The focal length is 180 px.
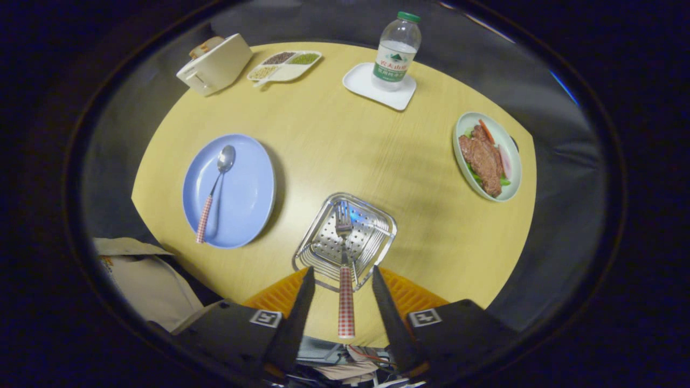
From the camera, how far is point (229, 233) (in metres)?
0.257

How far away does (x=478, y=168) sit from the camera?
24.9 cm

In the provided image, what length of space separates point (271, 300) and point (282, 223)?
0.197 m

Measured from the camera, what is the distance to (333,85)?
0.289 m

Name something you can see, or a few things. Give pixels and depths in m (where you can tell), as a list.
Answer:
- blue plate (245, 194): 0.264 m
- fork (345, 280)
- bottle (398, 51)
- cream toaster (215, 67)
- white tray (361, 81): 0.288 m
- holder (372, 237): 0.264 m

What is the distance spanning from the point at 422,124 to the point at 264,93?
342 millimetres

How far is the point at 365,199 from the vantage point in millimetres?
274

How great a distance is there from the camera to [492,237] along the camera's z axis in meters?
0.275

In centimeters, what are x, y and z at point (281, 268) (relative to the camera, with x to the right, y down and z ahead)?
(-11.5, 13.2, 26.7)

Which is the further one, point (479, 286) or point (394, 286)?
point (479, 286)

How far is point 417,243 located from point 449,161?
179mm

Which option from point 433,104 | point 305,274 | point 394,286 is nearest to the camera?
point 394,286

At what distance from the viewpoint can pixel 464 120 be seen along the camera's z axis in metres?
0.264

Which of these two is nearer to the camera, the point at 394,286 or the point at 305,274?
the point at 394,286

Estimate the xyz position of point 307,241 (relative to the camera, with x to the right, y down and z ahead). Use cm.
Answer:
(-6.5, 7.4, 26.7)

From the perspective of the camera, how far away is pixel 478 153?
248 mm

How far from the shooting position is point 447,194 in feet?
0.912

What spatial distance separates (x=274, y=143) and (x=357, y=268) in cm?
28.0
